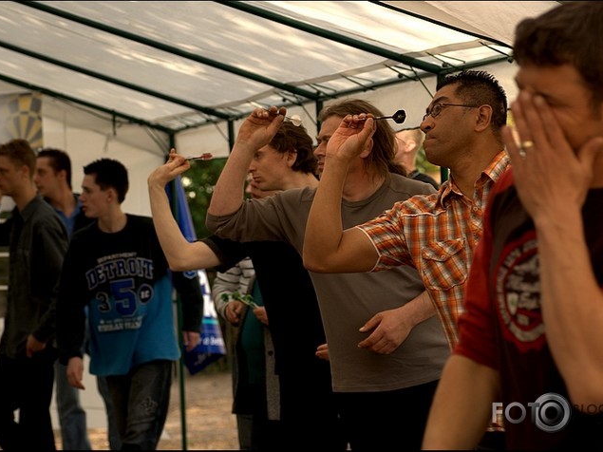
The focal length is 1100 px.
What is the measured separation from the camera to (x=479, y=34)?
14.1ft

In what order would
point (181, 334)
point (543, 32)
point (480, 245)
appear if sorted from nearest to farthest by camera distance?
point (543, 32), point (480, 245), point (181, 334)

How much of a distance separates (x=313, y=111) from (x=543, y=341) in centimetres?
501

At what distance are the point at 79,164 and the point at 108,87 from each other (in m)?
0.90

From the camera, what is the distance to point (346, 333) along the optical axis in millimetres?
3846

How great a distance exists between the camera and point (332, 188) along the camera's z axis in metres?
2.90

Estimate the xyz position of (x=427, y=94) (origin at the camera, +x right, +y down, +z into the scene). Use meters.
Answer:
(0.63, -0.66, 5.50)

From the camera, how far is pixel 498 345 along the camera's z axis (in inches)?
73.2

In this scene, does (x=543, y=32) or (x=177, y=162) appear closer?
(x=543, y=32)

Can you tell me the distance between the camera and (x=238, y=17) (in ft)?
20.0

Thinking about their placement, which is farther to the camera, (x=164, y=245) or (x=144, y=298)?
(x=144, y=298)

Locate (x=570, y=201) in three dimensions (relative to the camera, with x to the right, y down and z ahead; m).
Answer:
(0.39, -0.04, 1.62)

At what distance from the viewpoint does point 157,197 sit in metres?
4.33

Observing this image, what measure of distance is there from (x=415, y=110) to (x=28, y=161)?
296cm

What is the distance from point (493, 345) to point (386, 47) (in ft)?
12.6

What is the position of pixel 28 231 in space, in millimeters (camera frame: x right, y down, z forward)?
(-1738, 33, 6985)

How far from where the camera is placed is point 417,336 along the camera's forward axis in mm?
3884

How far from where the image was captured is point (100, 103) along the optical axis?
8.88 m

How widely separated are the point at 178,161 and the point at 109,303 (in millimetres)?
2268

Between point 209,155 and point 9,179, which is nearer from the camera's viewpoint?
point 209,155

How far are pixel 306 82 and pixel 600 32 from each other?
5005 millimetres

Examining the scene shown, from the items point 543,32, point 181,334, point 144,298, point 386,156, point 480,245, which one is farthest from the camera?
point 181,334

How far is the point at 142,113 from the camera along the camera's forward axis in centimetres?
881
